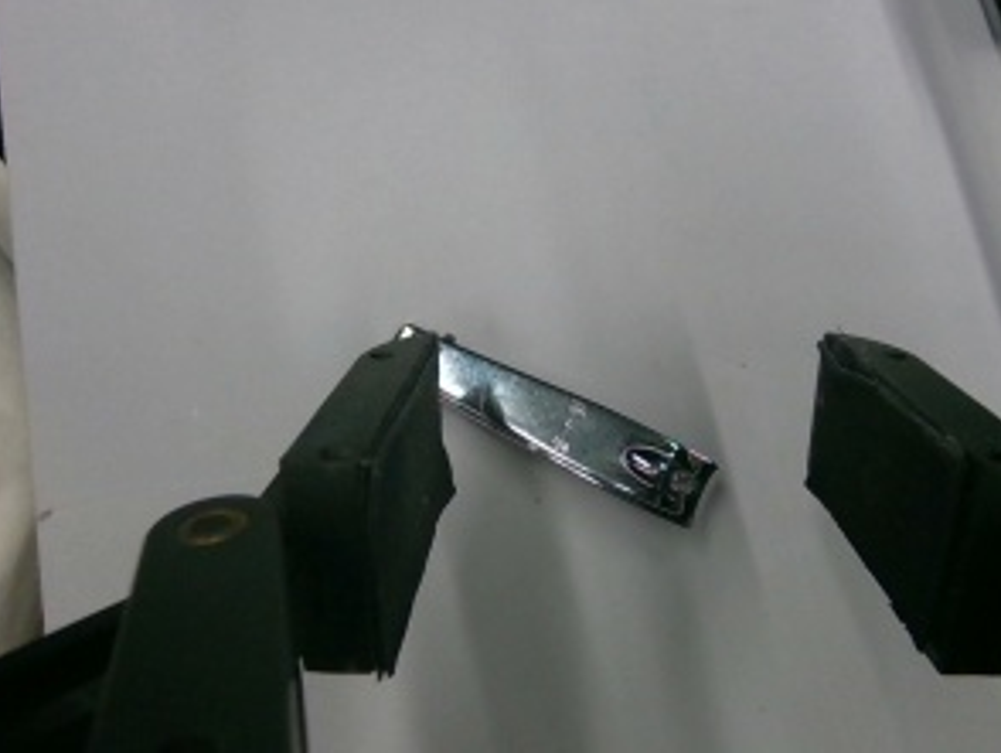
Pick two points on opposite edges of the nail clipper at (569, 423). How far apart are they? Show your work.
Physical size ~ 1.1 cm
Edge pixels: (552, 460), (582, 399)
Apparent size = sqrt((582 - 552)**2 + (460 - 399)**2) = 68 px
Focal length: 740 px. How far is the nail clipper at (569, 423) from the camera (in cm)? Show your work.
Depth = focal length * physical size / apparent size = 740 * 1.1 / 68 = 12.0 cm
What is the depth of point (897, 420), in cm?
7.3
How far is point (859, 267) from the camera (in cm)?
13.4
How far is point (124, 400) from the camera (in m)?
0.124
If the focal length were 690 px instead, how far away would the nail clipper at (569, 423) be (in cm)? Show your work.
Depth = focal length * physical size / apparent size = 690 * 1.1 / 68 = 11.2 cm
